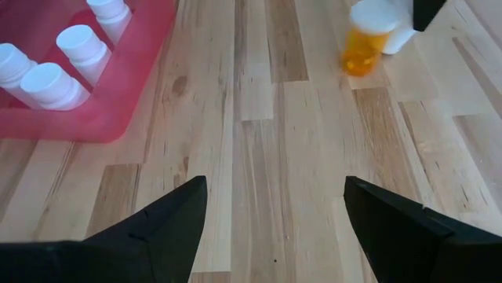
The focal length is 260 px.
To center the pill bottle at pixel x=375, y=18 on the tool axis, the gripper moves 105 millimetres right and 82 millimetres up.
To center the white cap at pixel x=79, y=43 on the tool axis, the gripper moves 184 millimetres left and 60 millimetres up.
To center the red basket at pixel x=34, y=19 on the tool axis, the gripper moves 319 millimetres left and 93 millimetres up.
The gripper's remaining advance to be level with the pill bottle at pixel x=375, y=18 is 172 millimetres.
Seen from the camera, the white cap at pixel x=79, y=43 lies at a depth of 249 millimetres.
